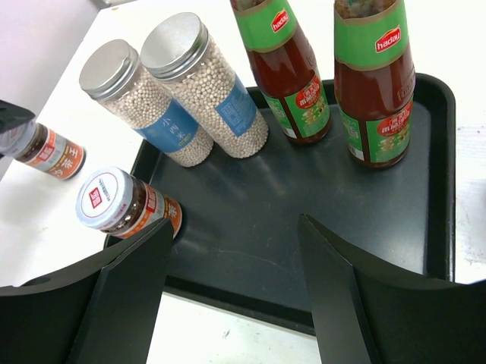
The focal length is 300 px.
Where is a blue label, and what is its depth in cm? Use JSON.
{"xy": [237, 110], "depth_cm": 27.9}
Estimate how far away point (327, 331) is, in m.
0.10
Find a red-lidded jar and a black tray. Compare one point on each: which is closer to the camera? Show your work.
Red-lidded jar: pixel (117, 204), depth ≈ 26.2 cm
Black tray: pixel (235, 263), depth ≈ 29.6 cm
Comparison: 26.2 < 29.6
Closer to the camera: red-lidded jar
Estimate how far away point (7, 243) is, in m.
0.47
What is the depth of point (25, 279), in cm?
41.9
